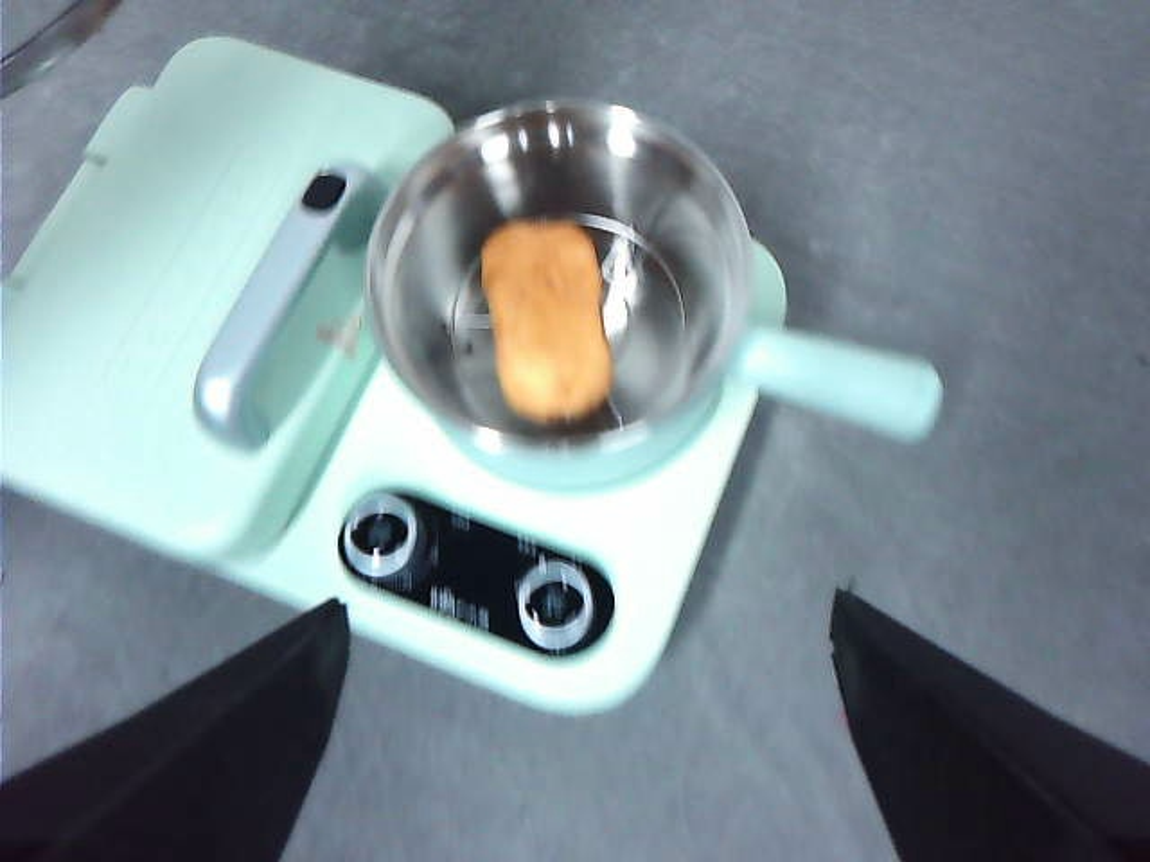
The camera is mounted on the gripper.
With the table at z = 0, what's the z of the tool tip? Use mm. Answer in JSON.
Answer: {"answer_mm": 305}
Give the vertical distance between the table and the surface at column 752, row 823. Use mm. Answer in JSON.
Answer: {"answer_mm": 0}
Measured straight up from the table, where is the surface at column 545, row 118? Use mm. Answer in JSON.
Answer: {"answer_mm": 147}
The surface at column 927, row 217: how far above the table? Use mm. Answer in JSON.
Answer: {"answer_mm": 0}
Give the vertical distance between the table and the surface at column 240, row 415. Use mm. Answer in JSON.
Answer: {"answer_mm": 112}
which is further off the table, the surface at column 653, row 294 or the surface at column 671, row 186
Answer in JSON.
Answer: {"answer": "surface at column 671, row 186"}
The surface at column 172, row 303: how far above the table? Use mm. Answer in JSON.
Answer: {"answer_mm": 91}
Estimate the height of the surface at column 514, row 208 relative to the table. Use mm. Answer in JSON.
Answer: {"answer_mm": 121}
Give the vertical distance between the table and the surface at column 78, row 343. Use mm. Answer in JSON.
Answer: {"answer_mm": 89}
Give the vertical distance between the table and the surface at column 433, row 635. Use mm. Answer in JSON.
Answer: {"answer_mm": 54}
